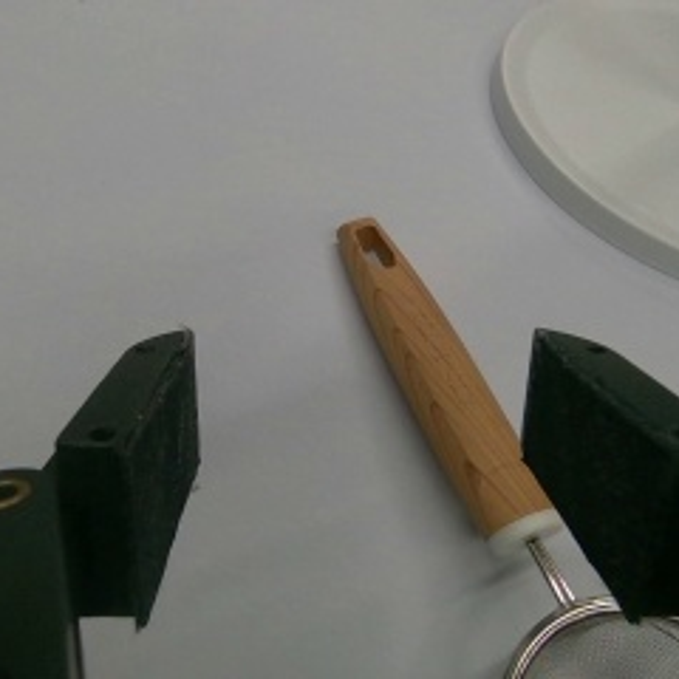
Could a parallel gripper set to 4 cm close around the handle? Yes
